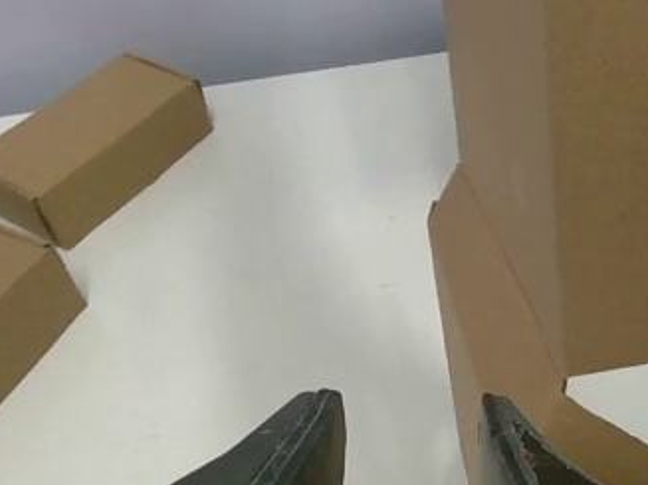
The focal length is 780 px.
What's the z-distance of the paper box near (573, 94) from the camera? 147mm.
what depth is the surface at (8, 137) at 682mm.
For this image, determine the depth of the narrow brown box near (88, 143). 662mm.
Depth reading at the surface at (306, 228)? 636mm.
